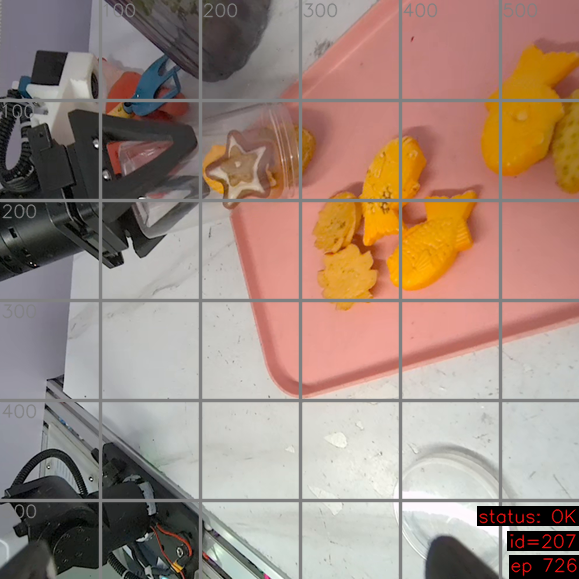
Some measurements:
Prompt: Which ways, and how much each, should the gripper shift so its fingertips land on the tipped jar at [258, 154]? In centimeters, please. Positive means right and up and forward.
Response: [1.3, 7.2, 23.0]

